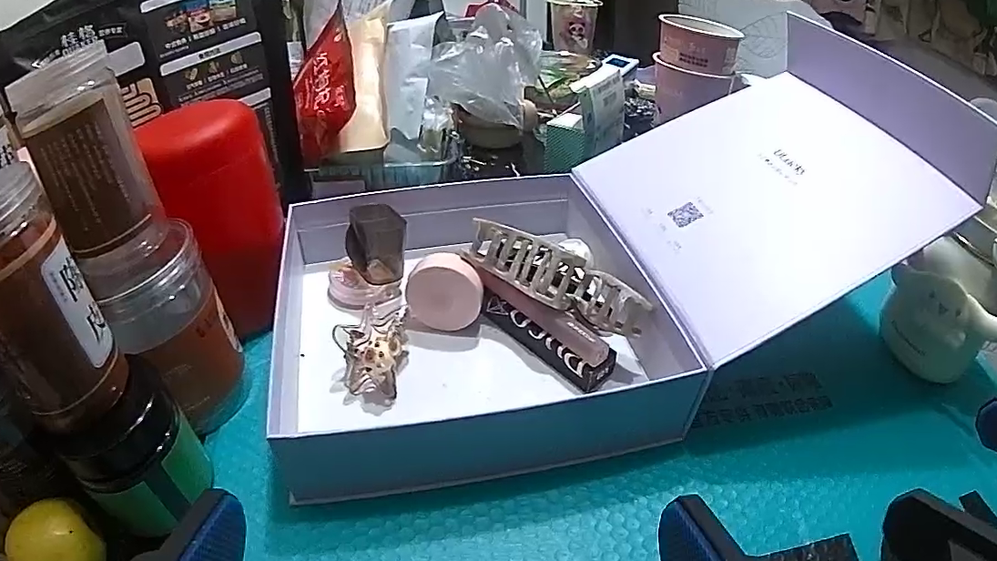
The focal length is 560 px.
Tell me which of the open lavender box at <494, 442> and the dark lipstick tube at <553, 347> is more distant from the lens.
the dark lipstick tube
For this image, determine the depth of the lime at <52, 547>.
21.4 cm
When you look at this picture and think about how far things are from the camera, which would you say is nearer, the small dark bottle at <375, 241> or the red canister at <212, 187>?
the red canister
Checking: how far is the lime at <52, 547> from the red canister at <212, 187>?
22.4 cm
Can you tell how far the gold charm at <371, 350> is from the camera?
32.0 cm
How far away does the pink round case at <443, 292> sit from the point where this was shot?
35.4 cm
